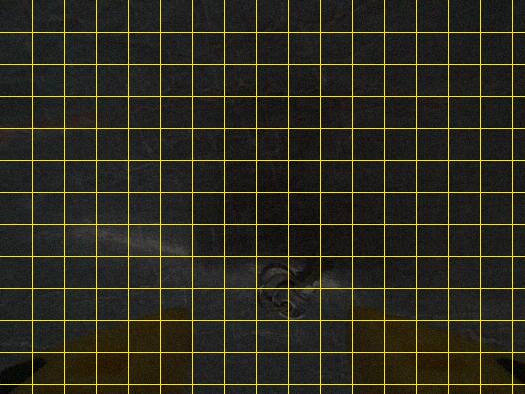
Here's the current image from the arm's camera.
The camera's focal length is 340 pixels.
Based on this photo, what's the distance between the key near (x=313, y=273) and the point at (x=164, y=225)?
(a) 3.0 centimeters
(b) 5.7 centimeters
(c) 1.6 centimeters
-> b
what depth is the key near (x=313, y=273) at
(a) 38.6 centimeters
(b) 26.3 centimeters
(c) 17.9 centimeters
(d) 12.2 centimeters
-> d
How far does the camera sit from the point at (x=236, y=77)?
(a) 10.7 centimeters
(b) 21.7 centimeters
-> a
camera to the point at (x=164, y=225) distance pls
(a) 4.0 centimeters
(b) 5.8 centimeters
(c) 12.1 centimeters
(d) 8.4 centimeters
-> c
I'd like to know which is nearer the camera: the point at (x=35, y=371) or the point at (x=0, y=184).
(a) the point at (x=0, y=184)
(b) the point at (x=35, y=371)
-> b
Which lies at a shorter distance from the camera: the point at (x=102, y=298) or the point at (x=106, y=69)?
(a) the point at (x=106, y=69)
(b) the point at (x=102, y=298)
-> a
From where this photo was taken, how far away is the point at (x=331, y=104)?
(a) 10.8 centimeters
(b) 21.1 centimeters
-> a
